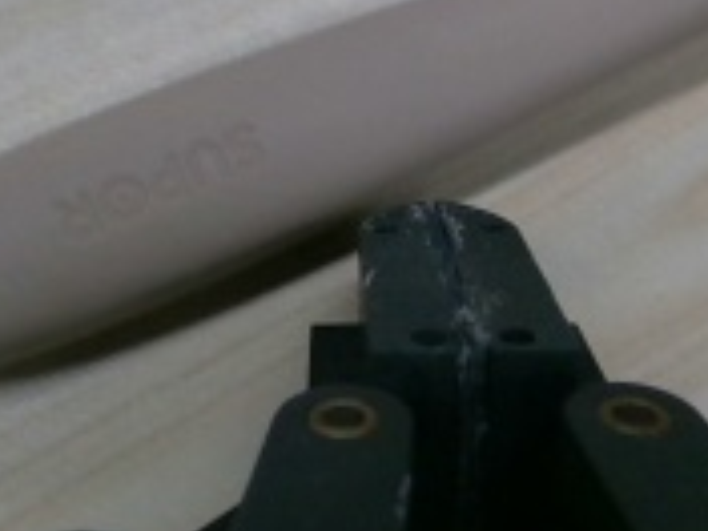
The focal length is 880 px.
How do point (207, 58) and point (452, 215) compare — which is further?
point (207, 58)

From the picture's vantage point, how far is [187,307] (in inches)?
4.50

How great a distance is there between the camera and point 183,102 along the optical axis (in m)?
0.099

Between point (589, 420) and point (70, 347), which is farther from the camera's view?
point (70, 347)

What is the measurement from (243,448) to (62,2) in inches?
2.52

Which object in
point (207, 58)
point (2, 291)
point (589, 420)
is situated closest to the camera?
point (589, 420)

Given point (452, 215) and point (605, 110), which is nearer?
point (452, 215)

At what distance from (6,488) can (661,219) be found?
9.4 centimetres

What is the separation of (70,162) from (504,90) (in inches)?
2.04

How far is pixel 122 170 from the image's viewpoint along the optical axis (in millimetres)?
96

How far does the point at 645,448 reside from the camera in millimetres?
66

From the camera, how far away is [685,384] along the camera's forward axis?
121mm

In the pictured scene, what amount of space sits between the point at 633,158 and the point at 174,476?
0.250ft

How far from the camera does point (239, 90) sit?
0.329 feet

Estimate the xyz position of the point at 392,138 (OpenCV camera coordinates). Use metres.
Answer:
(0.005, -0.015, 0.104)

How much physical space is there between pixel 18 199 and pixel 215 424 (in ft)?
0.125

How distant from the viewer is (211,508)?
4.42 inches

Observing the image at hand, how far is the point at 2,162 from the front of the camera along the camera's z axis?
0.096 m

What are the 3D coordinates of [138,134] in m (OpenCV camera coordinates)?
(-0.024, -0.015, 0.097)

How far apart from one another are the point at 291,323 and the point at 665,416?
2.23 inches

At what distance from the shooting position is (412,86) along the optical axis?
103mm

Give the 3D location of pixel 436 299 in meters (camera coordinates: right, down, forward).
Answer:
(0.008, 0.003, 0.082)

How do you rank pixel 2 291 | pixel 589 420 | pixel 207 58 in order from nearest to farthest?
pixel 589 420 → pixel 2 291 → pixel 207 58
